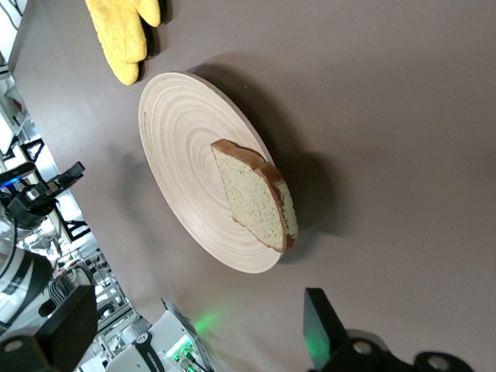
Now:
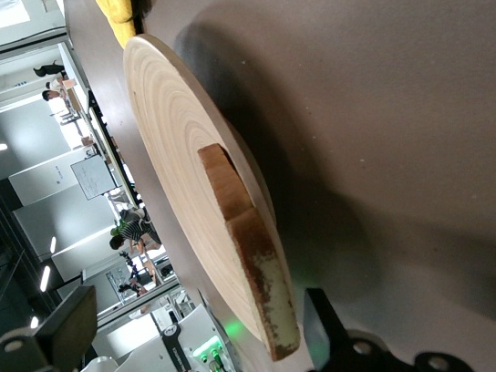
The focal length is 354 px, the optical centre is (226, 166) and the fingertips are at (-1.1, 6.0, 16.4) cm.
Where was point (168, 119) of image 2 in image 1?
[172, 131]
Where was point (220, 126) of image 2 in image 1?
[244, 119]
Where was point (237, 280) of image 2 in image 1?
[232, 242]
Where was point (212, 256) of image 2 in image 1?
[206, 231]
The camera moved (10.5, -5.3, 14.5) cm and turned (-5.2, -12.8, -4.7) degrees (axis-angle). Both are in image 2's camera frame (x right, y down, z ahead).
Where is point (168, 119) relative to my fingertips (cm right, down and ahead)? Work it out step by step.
Match in image 1: (172, 131)
Lens distortion: small
Corrected for the turn = (172, 131) rotated by (5.2, 12.8, 4.7) degrees = (256, 97)
Parallax in x = 256 - 168 = 88 px
Pixels from centre = 256 - 226 = 30 px
Depth = (focal length * move right - pixels from centre * move ahead) / parallax = (354 * 10.5 - 30 * 14.5) / 88 = (3717 - 435) / 88 = 3282 / 88 = 37.3 cm
Right of the camera = (x - centre x) * depth / focal length = (168 - 226) * 37.3 / 354 = -6.1 cm
Down from the camera = (y - centre y) * depth / focal length = (119 - 166) * 37.3 / 354 = -5.0 cm
From the fingertips = (right, down, depth) - fingertips = (-6.1, -5.0, 37.3) - (-1.1, 6.0, 16.4) = (-5.0, -11.0, 20.9) cm
Would the fingertips close on that exact spot? no
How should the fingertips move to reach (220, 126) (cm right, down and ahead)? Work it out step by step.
Match in image 1: (244, 119)
Lens distortion: small
Corrected for the turn = (244, 119) rotated by (5.2, 12.8, 4.7) degrees = (332, 88)
Parallax in x = 332 - 220 = 112 px
Pixels from centre = 332 - 226 = 106 px
Depth = (focal length * move right - pixels from centre * move ahead) / parallax = (354 * 10.5 - 106 * 14.5) / 112 = (3717 - 1537) / 112 = 2180 / 112 = 19.5 cm
Right of the camera = (x - centre x) * depth / focal length = (220 - 226) * 19.5 / 354 = -0.3 cm
Down from the camera = (y - centre y) * depth / focal length = (126 - 166) * 19.5 / 354 = -2.2 cm
From the fingertips = (right, down, depth) - fingertips = (-0.3, -2.2, 19.5) - (-1.1, 6.0, 16.4) = (0.8, -8.2, 3.1) cm
Would the fingertips close on that exact spot? no
